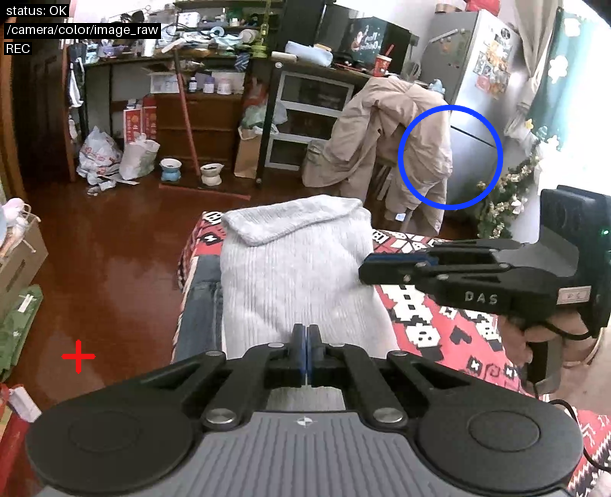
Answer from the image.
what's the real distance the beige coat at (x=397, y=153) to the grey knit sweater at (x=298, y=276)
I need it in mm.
It comes to 1043 mm.
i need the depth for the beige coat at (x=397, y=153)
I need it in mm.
The depth is 1046 mm.
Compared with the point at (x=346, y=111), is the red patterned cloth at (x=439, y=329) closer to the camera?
yep
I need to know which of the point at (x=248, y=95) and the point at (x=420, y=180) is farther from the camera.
The point at (x=248, y=95).
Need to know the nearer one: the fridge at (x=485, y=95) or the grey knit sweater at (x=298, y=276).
The grey knit sweater is closer.
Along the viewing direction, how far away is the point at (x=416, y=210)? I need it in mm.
It's about 1308 mm away.
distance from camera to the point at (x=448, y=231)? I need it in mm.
It's roughly 1679 mm from the lens.
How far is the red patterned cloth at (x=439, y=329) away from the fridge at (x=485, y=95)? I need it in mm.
The distance is about 1638 mm.
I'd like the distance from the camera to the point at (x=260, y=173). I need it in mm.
About 1476 mm from the camera.
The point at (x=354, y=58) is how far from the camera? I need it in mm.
Close to 1431 mm.
